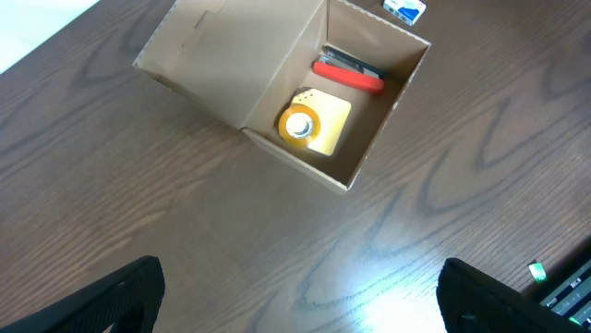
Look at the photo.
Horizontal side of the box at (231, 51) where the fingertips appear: right
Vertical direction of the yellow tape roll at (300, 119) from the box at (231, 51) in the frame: down
